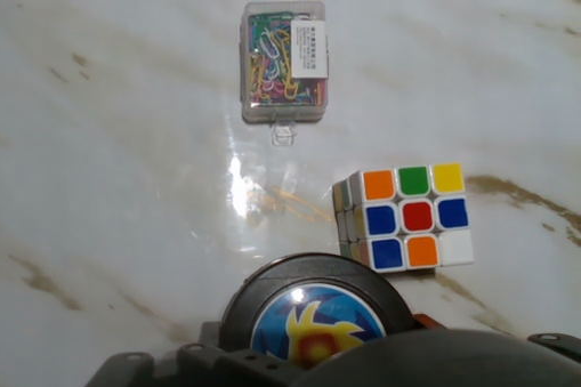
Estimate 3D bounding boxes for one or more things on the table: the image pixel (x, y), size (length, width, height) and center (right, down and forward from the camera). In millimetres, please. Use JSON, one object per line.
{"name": "rubik's cube", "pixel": [390, 219], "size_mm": [59, 53, 56], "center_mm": [58, 16, 307]}

